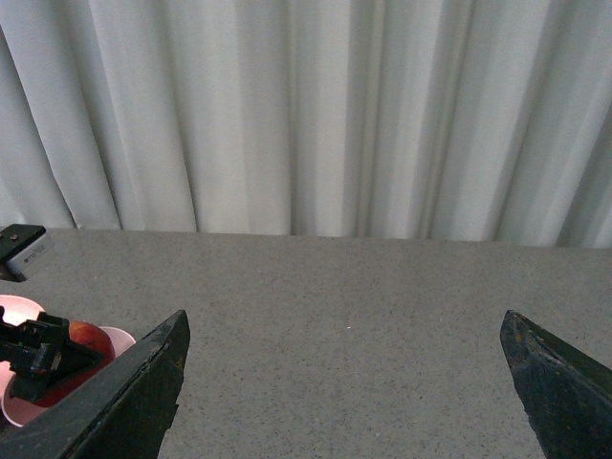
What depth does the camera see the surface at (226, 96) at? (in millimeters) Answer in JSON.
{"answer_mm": 577}
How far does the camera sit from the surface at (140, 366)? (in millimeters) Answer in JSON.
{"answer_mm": 76}
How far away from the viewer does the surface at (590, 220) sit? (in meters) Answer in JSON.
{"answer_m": 0.680}
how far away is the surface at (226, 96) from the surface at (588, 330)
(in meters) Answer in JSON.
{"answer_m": 0.605}
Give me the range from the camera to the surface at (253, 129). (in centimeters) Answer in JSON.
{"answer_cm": 60.0}
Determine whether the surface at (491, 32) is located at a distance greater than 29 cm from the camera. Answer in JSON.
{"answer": true}
